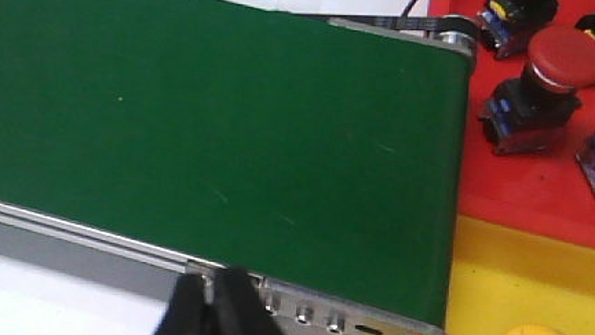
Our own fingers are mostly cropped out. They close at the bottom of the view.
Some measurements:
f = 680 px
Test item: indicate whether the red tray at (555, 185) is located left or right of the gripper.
right
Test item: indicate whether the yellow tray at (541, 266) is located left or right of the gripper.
right
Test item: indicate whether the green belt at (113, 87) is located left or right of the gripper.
left
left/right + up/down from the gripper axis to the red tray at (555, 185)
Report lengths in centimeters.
right: 19.6, then down: 9.1
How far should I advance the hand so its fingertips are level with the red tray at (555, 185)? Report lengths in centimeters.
26.3
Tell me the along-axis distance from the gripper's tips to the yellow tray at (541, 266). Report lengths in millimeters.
213
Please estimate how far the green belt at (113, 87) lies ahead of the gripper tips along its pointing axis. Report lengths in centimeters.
23.0
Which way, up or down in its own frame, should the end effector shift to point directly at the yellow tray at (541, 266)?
down
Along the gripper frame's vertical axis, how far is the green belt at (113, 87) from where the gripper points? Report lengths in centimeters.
down: 2.4
